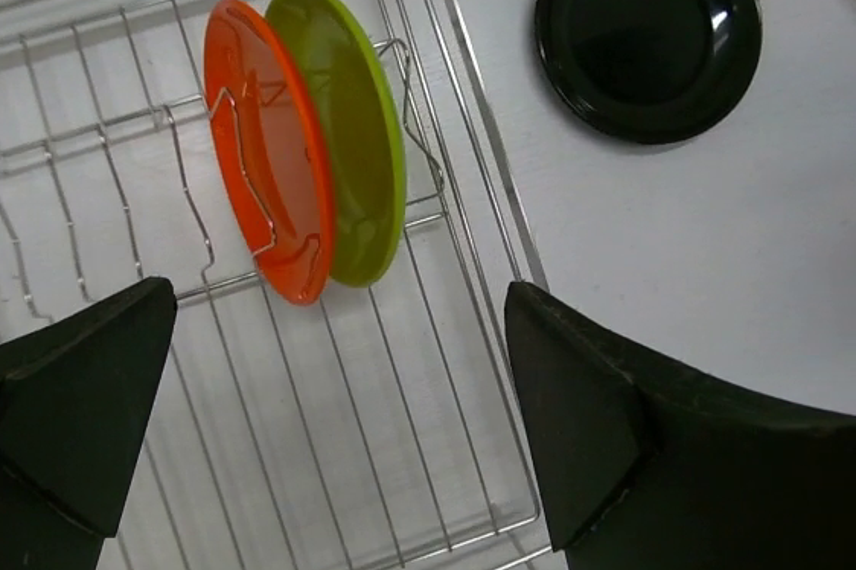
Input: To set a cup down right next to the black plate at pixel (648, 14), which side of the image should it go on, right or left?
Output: right
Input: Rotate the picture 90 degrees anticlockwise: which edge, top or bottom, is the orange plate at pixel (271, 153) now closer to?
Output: bottom
